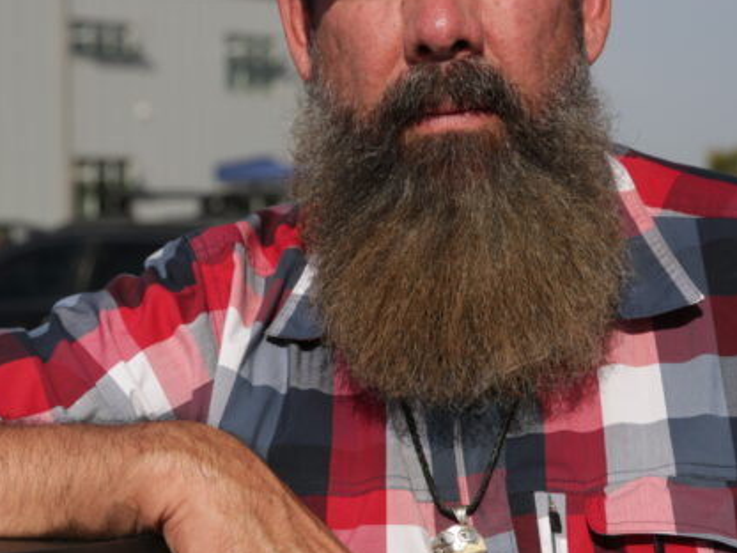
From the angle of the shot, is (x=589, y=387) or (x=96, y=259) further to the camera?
(x=96, y=259)

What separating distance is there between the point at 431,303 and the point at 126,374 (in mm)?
375

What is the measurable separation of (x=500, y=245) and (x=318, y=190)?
10.7 inches

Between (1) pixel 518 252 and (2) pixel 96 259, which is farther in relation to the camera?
(2) pixel 96 259

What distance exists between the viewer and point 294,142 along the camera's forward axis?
2601mm

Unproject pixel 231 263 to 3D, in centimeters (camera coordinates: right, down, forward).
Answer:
(-17, -2, 230)

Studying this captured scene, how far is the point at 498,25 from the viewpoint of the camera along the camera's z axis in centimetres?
224

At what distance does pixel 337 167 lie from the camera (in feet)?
7.68

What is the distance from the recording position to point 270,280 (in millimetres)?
2304

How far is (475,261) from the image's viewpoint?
2.26m

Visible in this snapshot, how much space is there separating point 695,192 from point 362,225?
0.41 metres

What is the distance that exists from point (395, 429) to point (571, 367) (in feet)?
0.70

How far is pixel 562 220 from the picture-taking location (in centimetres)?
223

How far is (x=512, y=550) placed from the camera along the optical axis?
75.7 inches

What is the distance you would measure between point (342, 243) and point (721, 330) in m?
0.49

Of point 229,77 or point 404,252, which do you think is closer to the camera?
point 404,252

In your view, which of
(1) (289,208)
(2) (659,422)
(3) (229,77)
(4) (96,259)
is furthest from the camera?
(3) (229,77)

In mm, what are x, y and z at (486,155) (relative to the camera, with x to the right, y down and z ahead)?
(146, -151, 2257)

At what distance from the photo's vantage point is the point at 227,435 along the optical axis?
70.4 inches

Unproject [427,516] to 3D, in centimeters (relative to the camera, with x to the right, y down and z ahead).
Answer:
(6, 26, 196)

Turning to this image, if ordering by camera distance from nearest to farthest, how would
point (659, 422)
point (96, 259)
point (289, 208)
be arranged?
point (659, 422)
point (289, 208)
point (96, 259)

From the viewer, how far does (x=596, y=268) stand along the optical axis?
2.17 meters

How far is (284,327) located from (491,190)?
12.5 inches
